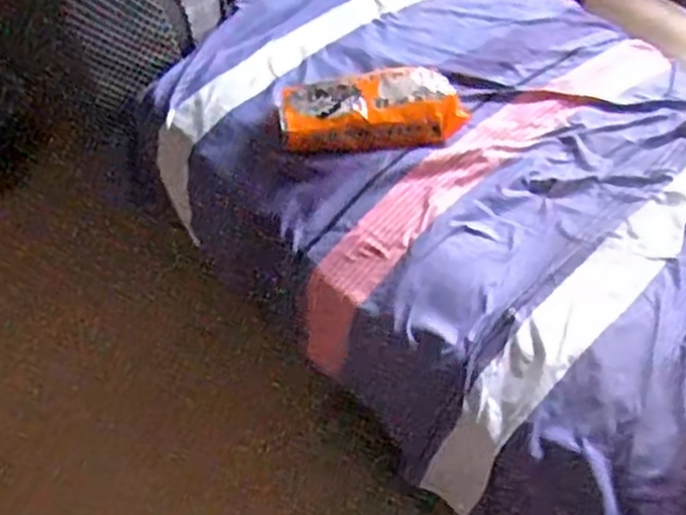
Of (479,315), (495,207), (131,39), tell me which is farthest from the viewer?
(131,39)

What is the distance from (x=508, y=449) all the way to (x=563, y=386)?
117 mm

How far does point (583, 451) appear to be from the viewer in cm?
95.5

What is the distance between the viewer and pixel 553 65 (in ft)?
4.603

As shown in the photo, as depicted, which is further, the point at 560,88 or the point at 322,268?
the point at 560,88

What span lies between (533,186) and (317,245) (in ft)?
1.272

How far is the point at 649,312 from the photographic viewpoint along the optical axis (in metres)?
1.066

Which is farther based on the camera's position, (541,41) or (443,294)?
(541,41)

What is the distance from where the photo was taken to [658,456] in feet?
3.101

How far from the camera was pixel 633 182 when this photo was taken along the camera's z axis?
1246 mm

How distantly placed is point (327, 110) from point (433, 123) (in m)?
0.187

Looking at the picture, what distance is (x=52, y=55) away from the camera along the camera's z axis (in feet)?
4.068

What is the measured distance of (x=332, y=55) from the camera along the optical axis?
4.676 ft

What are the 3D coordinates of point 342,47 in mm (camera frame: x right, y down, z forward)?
(-1, -421, 1437)

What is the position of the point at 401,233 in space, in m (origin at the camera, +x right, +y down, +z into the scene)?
(0.094, -0.039, 1.161)

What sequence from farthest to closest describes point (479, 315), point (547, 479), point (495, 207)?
point (495, 207), point (479, 315), point (547, 479)

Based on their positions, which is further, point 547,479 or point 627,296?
point 627,296

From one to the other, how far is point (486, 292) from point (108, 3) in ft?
2.701

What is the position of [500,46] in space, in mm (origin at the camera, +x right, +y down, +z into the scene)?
(317, -422, 1432)

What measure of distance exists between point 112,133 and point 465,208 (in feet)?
2.307

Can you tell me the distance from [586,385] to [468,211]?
13.38 inches

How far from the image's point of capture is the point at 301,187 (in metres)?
1.201

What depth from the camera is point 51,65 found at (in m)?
1.248
